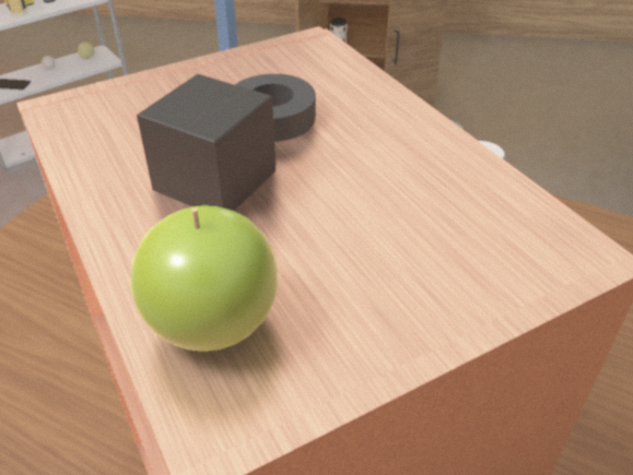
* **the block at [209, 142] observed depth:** 13.8 in
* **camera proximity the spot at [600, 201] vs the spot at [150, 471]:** the spot at [150, 471]
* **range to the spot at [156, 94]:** 19.5 in
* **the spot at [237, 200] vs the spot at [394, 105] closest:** the spot at [237, 200]
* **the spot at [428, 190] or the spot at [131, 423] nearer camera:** the spot at [428, 190]
